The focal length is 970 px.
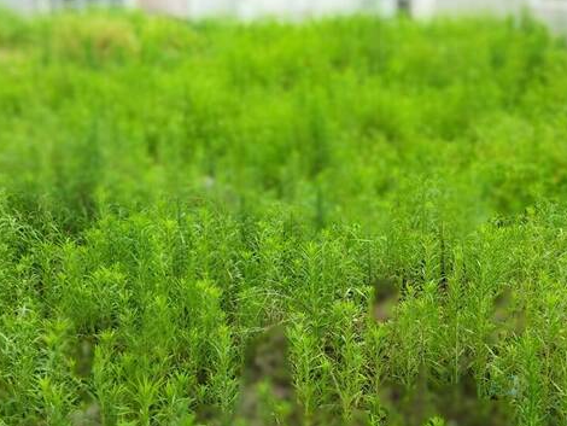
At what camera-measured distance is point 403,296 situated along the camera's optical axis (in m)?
3.80

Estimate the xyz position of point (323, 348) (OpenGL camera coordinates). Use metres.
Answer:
(0.14, -0.48, -3.46)

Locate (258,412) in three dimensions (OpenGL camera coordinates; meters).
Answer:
(-0.08, -0.67, -3.24)

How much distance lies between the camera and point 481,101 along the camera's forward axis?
843 cm

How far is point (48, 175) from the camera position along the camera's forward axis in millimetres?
5985

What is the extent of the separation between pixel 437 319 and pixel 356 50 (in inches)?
289

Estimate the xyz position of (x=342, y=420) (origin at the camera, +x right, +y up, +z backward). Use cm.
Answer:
(20, -70, -325)

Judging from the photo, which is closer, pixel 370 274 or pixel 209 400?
pixel 209 400

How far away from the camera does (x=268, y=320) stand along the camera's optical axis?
12.0 ft

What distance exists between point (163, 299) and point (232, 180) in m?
3.16

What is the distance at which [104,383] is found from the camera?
3.09m

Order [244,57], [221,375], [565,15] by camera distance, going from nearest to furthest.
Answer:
[221,375] < [244,57] < [565,15]

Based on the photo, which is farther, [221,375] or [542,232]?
[542,232]

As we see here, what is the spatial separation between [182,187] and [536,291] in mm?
2527

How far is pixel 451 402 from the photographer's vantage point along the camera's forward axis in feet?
11.2

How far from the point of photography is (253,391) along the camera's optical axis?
11.1 ft

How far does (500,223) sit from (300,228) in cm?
84

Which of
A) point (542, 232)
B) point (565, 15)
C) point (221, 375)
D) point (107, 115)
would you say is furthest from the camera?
point (565, 15)

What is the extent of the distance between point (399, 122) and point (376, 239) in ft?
13.5

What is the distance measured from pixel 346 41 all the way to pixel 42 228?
23.2ft

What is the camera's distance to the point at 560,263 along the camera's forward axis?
365 cm

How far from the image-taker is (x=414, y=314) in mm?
3474

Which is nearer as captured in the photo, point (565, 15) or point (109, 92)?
point (109, 92)
